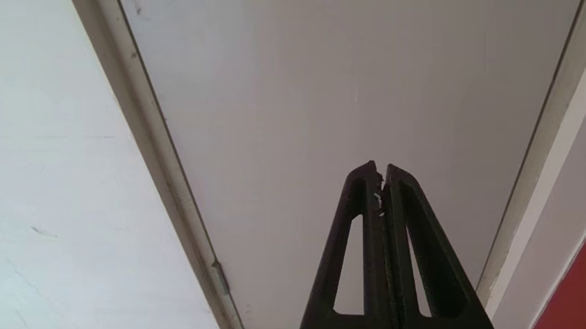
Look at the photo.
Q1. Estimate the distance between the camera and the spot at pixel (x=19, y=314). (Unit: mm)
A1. 1044 mm.

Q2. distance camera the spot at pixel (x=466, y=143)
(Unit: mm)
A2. 625 mm.

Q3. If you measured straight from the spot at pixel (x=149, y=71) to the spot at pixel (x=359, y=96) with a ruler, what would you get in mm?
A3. 265 mm.

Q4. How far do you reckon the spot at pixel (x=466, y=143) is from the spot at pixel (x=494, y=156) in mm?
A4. 54 mm.

